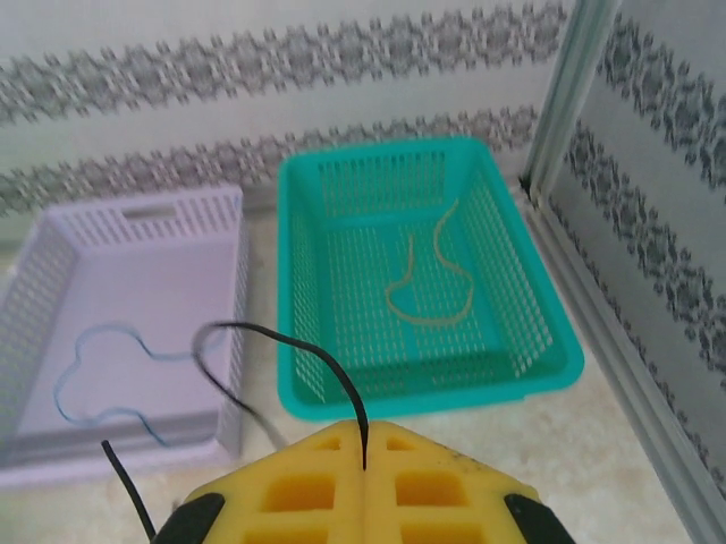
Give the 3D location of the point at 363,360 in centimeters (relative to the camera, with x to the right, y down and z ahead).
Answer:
(0.0, 9.3, 49.5)

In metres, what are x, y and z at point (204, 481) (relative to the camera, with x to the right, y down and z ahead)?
(-0.153, 0.197, 0.428)

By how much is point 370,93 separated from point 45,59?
365mm

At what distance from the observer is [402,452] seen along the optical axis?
7.6cm

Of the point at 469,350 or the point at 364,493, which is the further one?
the point at 469,350

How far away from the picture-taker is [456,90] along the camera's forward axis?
58.1 cm

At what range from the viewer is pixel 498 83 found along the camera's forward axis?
582mm

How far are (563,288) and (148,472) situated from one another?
53.1 cm

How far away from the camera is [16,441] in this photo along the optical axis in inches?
17.92

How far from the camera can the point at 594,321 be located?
550 millimetres

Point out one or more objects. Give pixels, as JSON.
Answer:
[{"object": "dark cable", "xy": [292, 341]}, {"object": "tan cable", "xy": [428, 322]}]

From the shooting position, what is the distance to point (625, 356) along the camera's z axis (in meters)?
0.52

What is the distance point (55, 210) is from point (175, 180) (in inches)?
5.92

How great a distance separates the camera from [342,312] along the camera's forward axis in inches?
21.11

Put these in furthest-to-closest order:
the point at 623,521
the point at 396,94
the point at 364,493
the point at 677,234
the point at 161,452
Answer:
the point at 396,94 → the point at 677,234 → the point at 623,521 → the point at 161,452 → the point at 364,493

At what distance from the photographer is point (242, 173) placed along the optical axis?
633 mm

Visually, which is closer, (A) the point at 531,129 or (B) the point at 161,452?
(B) the point at 161,452

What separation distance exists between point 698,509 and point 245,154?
641mm
